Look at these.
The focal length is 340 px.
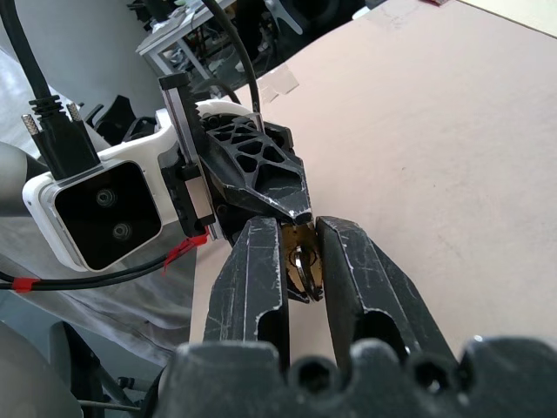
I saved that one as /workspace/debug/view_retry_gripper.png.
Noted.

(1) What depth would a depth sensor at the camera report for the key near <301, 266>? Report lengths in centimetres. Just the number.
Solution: 9.5
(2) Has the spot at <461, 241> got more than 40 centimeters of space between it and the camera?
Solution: No.
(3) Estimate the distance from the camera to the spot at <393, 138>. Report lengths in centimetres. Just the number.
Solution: 32.7
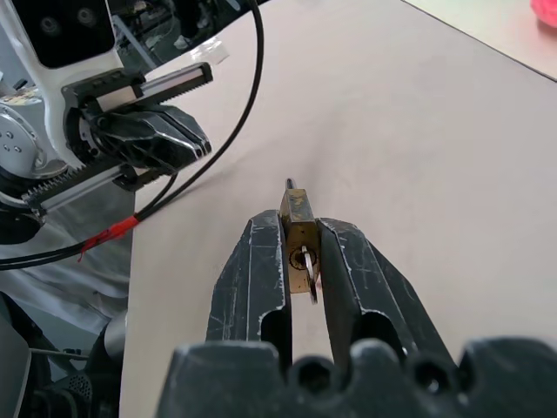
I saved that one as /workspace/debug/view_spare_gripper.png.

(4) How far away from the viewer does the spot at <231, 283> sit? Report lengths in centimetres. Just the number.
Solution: 6.7
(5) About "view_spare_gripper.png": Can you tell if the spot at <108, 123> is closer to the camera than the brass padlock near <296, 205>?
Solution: No.
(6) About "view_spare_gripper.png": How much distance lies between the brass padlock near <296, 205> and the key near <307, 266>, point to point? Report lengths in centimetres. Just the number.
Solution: 2.0
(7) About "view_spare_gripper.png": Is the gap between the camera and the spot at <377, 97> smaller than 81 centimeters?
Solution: Yes.
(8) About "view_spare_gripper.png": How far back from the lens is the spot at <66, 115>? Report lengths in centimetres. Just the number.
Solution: 17.3
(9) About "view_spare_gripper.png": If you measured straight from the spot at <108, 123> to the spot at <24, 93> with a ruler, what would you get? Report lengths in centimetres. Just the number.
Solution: 13.4
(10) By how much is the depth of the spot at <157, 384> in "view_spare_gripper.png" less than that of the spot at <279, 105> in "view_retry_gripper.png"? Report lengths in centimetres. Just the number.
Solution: 26.2
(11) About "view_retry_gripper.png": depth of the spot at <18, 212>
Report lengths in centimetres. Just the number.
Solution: 27.0
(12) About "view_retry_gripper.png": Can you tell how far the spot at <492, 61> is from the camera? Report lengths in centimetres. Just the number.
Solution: 33.5
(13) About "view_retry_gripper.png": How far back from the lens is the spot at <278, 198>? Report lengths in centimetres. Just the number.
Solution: 11.1
